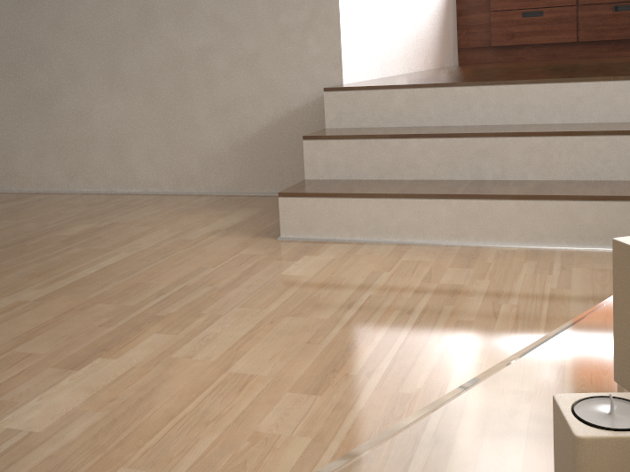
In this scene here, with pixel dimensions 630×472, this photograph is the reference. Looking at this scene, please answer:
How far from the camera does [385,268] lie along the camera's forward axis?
2.09 metres

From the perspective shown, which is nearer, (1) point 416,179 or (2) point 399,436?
(2) point 399,436

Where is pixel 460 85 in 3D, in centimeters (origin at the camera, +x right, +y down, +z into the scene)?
(50, -52, 266)

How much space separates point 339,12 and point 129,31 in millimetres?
961

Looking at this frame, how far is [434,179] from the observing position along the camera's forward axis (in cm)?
252

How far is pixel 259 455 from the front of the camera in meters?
1.16

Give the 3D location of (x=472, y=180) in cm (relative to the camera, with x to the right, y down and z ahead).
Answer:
(50, -18, 247)

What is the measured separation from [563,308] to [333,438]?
73 cm

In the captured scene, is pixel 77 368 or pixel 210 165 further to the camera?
pixel 210 165

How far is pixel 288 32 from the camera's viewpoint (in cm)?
308

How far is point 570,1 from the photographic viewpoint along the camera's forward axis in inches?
213

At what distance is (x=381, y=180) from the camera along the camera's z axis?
2.56 meters

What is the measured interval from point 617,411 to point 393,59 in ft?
11.3

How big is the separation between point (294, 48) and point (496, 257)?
1.38m

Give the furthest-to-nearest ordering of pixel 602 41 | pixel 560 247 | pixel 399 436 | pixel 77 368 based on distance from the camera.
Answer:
pixel 602 41 → pixel 560 247 → pixel 77 368 → pixel 399 436

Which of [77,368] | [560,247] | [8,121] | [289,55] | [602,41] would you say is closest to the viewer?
[77,368]

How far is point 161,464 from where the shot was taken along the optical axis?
3.78 ft

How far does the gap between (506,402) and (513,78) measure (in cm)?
222

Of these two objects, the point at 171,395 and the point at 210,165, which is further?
the point at 210,165

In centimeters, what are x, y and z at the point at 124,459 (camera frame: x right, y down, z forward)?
(-28, 32, 117)

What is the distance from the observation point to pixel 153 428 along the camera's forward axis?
4.13 ft

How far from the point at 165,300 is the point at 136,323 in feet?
0.53

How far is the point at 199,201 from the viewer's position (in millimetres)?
3196
